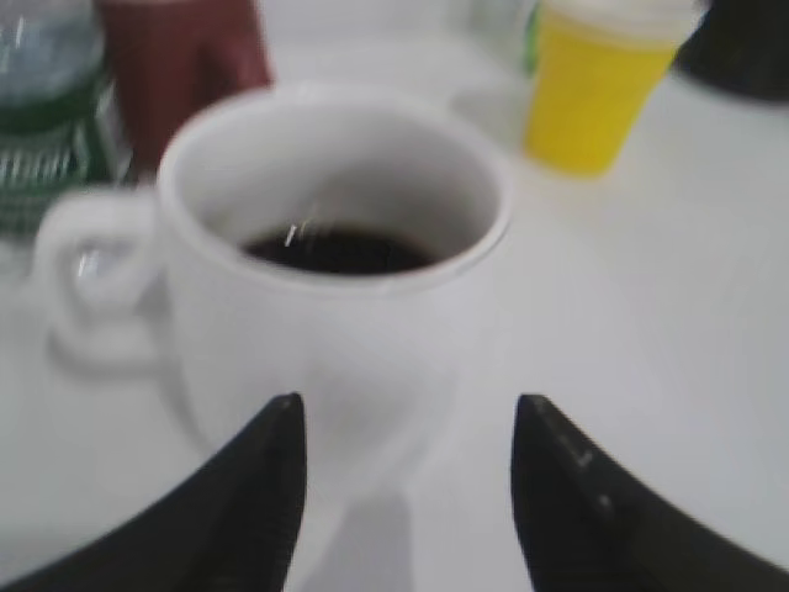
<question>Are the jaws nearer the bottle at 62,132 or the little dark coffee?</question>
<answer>The little dark coffee</answer>
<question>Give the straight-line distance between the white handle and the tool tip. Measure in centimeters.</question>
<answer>10.0 centimeters</answer>
